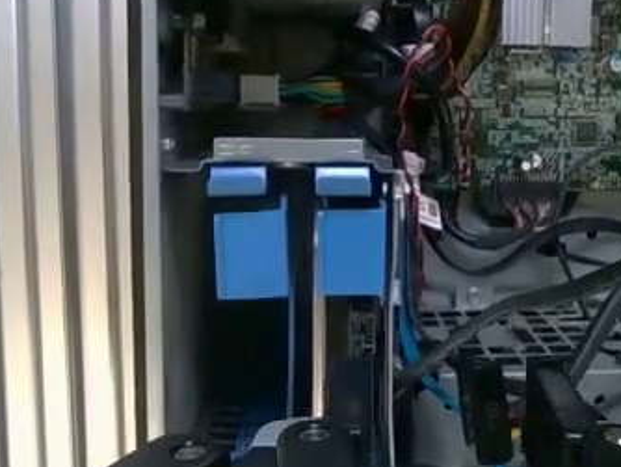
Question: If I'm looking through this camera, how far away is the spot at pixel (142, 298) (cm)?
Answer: The camera is 21 centimetres from the spot at pixel (142, 298).

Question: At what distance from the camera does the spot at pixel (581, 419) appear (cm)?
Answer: Somewhere near 12 centimetres.

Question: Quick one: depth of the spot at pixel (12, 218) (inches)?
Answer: It's 15 inches away.

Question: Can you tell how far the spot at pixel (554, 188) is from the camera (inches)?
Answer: Depth: 14 inches.

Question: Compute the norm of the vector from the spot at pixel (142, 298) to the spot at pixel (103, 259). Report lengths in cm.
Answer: Around 18 centimetres, point to point.

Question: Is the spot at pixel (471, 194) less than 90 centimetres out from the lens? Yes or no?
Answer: yes

